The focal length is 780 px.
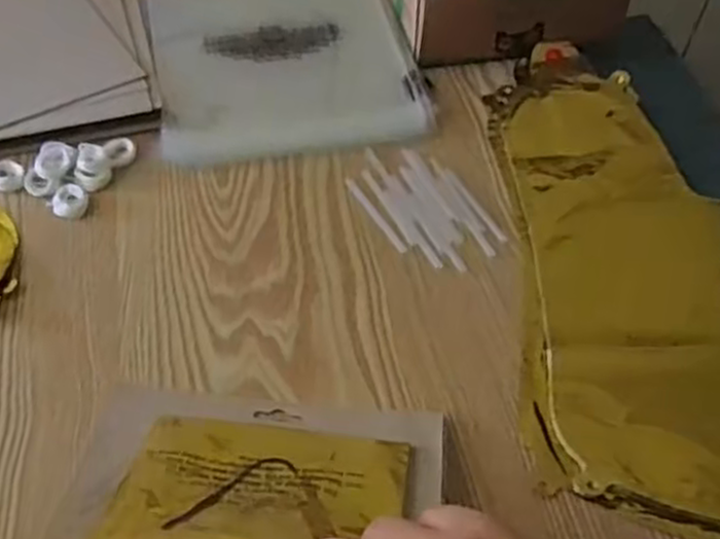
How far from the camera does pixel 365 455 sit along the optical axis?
0.415m

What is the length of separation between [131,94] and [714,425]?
48.4 cm

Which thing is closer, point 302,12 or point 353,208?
point 353,208

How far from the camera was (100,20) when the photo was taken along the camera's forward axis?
0.675 metres

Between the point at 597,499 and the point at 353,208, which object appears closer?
the point at 597,499

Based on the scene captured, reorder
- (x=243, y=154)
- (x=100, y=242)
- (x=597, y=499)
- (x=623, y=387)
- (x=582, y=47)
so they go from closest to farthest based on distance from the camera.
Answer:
(x=597, y=499)
(x=623, y=387)
(x=100, y=242)
(x=243, y=154)
(x=582, y=47)

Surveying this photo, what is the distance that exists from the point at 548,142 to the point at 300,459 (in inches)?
13.47

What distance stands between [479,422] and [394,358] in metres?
0.067

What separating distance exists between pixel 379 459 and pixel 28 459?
202 mm

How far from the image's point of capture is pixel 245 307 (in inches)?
20.10

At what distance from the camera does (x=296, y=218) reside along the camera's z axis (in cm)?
56.3

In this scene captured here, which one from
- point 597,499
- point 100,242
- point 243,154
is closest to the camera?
point 597,499

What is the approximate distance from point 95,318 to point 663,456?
35.9cm

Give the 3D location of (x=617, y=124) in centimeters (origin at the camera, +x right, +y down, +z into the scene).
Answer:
(20.1, -11.1, 62.5)

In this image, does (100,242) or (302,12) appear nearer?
(100,242)

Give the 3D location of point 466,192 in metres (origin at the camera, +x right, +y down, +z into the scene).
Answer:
(0.078, -0.055, 0.585)

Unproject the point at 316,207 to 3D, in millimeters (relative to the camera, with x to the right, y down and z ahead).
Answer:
(-32, -44, 569)

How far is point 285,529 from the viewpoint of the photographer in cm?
36.1

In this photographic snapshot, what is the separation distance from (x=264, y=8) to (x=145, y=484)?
47.0 centimetres

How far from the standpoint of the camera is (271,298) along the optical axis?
0.516 meters

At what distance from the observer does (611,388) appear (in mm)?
481

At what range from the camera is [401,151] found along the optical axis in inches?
24.05

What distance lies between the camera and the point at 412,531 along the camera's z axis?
291mm
